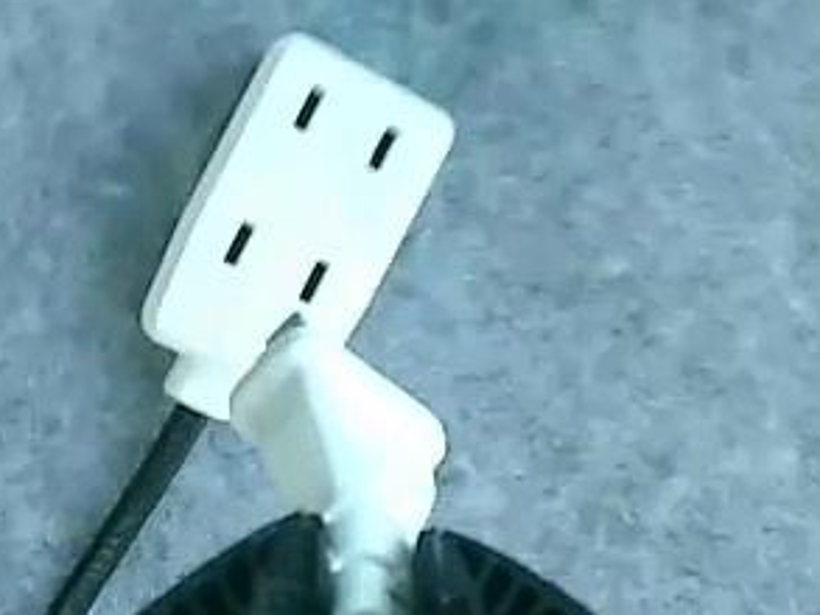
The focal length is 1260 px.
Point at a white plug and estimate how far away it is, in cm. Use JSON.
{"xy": [351, 443], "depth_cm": 13.6}
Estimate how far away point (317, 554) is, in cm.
12.2
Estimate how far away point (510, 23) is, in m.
0.20
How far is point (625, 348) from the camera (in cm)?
21.0
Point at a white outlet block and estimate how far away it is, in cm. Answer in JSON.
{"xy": [306, 197], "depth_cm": 18.0}
